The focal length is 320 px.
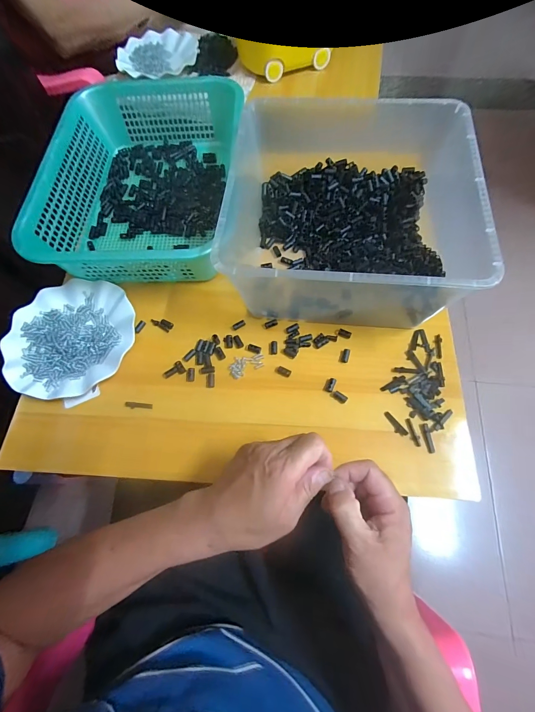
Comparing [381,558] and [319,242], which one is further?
[319,242]

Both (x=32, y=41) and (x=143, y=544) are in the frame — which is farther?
(x=32, y=41)

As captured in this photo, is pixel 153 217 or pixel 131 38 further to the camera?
pixel 131 38

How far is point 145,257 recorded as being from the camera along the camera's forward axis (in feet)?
1.487

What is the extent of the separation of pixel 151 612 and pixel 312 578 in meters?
0.202

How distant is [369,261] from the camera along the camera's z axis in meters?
0.442

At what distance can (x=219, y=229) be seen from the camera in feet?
1.182

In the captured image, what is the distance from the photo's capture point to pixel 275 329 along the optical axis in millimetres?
458

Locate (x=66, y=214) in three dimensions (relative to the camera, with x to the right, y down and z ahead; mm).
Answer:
(-320, -225, 504)

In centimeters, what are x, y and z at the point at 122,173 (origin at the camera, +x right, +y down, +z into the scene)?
(-26.9, -34.1, 59.1)

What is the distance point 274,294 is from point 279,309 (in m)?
0.023

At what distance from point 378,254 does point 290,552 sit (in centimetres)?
42.8

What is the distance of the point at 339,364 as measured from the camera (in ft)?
1.426

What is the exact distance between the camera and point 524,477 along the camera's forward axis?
1.050 metres

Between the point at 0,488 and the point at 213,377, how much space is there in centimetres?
69.7

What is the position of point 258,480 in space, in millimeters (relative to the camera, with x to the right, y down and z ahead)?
(-7, 106, 270)

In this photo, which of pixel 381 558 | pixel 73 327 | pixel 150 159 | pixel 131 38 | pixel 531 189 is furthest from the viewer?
pixel 531 189

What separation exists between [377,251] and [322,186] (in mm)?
148

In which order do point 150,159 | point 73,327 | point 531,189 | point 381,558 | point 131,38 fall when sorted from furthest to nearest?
point 531,189 > point 131,38 > point 150,159 > point 73,327 > point 381,558

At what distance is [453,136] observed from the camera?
42.7 centimetres

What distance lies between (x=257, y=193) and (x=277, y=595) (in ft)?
1.904

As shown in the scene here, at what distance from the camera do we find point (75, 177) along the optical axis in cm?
52.8

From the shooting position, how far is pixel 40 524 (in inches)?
31.50
